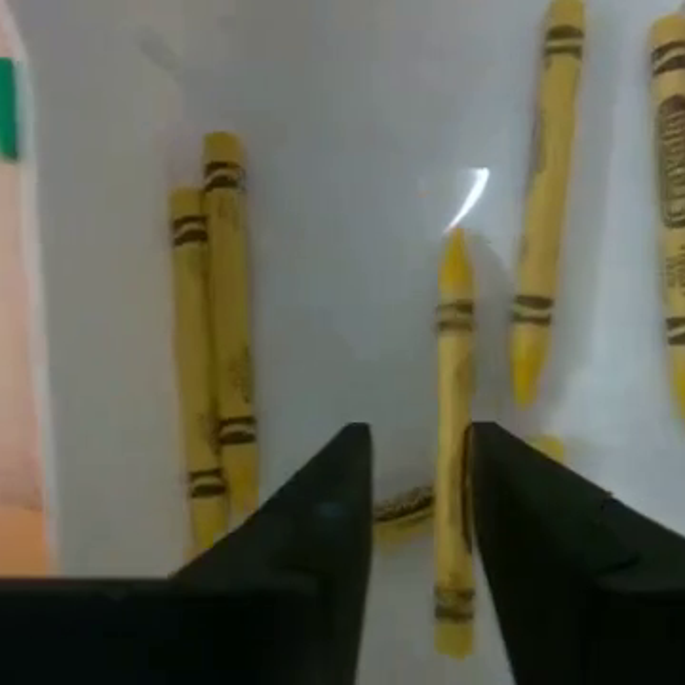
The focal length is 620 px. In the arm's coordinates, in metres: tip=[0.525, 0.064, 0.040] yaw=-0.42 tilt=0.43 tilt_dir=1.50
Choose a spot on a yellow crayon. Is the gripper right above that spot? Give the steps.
Yellow crayon: pixel (672, 37)
Where the gripper would land: (437, 436)
Error right in the image ≈ 0.053 m
Error up in the image ≈ 0.087 m
Image right, in the arm's axes = (cos(yaw), sin(yaw)) = (cos(-0.42), sin(-0.42)) = (0.913, -0.408)
Image up, in the arm's axes = (-sin(yaw), cos(yaw)) = (0.408, 0.913)
Move = error right * image right + error up * image up = 0.053 * (0.913, -0.408) + 0.087 * (0.408, 0.913) = (0.084, 0.058) m
New position = tip + move = (0.525, 0.064) + (0.084, 0.058) = (0.609, 0.122) m
Length of the move = sqrt(0.084^2 + 0.058^2) = 0.102 m
Lined up (within 0.02 m)? 0.102 >= 0.02, so no
